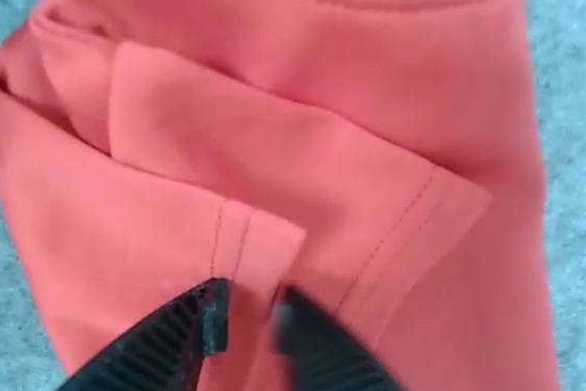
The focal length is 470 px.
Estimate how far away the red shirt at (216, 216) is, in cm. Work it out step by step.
True size: about 15.1 cm
Edge pixels: (6, 216), (541, 216)
Size in the image = 541 - 6 = 535 px
Depth = focal length * true size / size in the image = 470 * 15.1 / 535 = 13.3 cm
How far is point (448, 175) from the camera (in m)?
0.133
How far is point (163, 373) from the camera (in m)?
0.094
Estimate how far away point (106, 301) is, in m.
0.133
